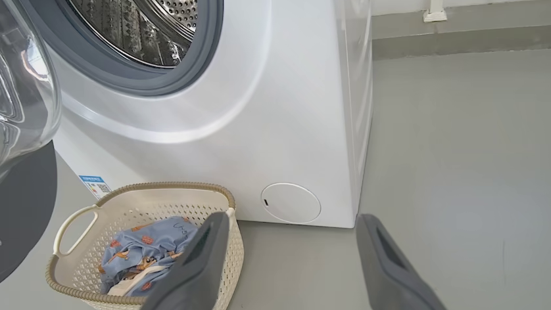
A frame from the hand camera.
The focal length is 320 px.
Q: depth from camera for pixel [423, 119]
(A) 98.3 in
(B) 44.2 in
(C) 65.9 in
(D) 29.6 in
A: (D)
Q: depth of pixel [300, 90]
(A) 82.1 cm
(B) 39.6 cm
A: (B)
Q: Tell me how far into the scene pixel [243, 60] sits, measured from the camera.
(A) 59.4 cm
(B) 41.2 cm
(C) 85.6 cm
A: (B)
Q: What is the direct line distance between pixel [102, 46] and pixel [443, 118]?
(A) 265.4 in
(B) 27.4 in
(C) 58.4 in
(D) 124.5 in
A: (B)
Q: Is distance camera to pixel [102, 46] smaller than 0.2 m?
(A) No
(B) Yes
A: (A)
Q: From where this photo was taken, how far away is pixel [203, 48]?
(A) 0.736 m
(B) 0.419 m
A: (B)
